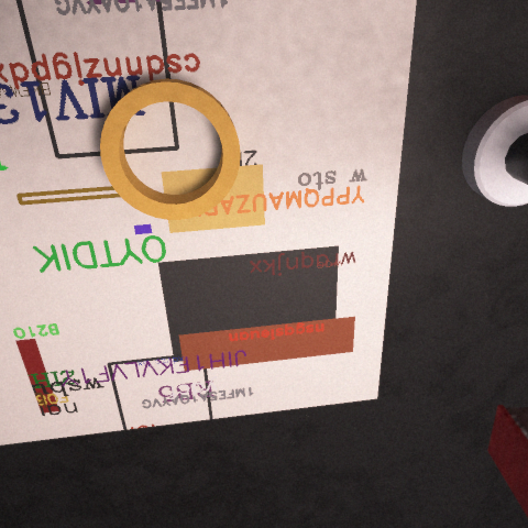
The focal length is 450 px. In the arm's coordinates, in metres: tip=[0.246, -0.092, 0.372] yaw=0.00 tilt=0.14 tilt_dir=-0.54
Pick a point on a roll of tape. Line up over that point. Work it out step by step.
Roll of tape: pixel (153, 197)
Where the gripper would land: (202, 130)
Error right in the picture ≈ -0.042 m
Error up in the picture ≈ -0.046 m
Picture right, in the arm's axes = (cos(yaw), sin(yaw)) = (cos(0.00), sin(0.00)) = (1.000, 0.000)
Picture up, in the arm's axes = (-sin(yaw), cos(yaw)) = (0.000, 1.000)
Move = error right × picture right + error up × picture up = -0.042 × (1.000, 0.000) + (-0.046) × (0.000, 1.000) = (-0.042, -0.046) m
Goal = tip + move = (0.246, -0.092) + (-0.042, -0.046) = (0.204, -0.138) m
Length of the move = √((-0.042)² + (-0.046)²) = 0.062 m
Already lined up (within 0.02 m)? 0.062 ≥ 0.02, so no
